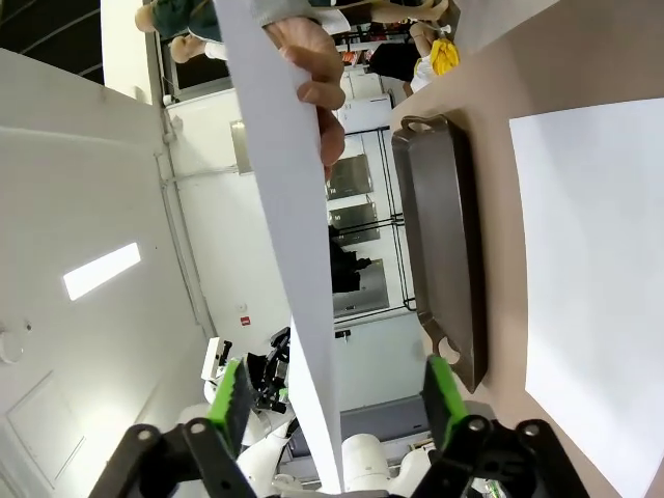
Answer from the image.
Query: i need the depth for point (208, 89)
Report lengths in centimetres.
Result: 378
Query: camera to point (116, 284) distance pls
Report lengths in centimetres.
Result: 261
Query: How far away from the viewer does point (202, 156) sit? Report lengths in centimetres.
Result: 398
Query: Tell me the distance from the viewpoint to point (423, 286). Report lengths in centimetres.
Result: 72
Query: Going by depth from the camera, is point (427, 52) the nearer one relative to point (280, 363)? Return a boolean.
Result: false
